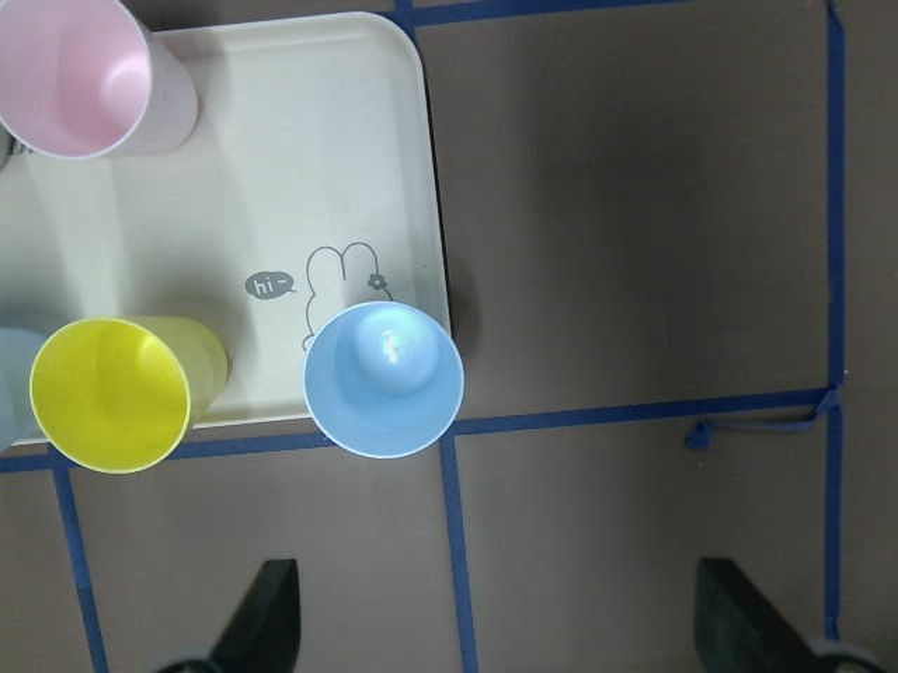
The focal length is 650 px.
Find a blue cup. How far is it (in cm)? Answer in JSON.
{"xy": [382, 380], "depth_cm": 37.0}
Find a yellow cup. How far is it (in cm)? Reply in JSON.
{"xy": [110, 394], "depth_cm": 34.8}
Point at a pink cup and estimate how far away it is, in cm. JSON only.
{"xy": [73, 73], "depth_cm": 31.6}
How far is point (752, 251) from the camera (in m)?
0.373
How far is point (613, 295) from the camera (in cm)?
37.6
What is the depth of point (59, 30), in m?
0.300
